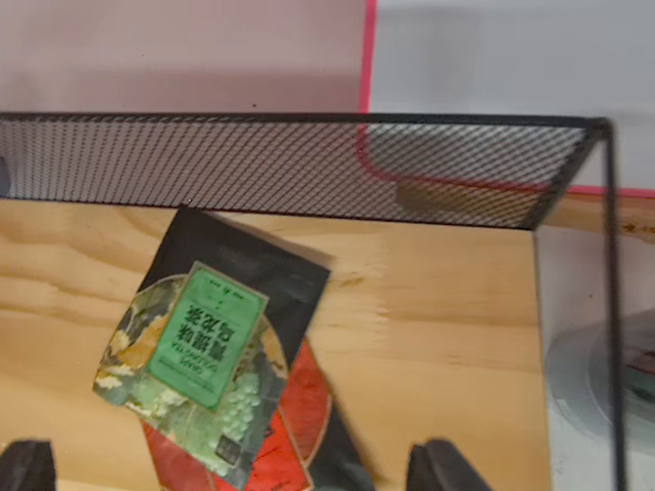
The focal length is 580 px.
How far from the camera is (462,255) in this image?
0.868 feet

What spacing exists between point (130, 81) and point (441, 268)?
1.093ft

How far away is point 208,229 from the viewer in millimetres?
270

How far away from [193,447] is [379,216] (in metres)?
0.123

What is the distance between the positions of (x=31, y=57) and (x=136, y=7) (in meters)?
0.106

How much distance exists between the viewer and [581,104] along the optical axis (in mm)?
339

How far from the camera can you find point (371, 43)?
310 mm

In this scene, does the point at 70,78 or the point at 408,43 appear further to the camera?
the point at 70,78

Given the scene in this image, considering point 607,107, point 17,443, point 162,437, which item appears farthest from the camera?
point 607,107

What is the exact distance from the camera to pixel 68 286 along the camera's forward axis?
0.267 meters

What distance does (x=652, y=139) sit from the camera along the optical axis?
354mm

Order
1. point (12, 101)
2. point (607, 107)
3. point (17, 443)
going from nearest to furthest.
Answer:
1. point (17, 443)
2. point (607, 107)
3. point (12, 101)

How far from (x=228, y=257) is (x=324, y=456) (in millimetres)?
87

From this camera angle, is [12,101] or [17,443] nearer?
[17,443]

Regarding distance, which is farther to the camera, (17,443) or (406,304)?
(406,304)

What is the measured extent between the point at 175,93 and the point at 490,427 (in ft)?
1.127

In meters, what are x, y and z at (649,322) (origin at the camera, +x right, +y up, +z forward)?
(0.142, -0.029, 0.290)

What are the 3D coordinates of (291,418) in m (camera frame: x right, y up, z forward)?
(-0.017, -0.065, 0.250)

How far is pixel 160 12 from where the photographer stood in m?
0.485

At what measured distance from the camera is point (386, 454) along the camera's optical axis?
25.0 centimetres

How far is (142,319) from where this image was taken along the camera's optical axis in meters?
0.261

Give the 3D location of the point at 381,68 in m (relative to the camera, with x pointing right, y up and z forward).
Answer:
(0.029, 0.095, 0.324)

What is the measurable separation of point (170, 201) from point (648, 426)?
238 mm
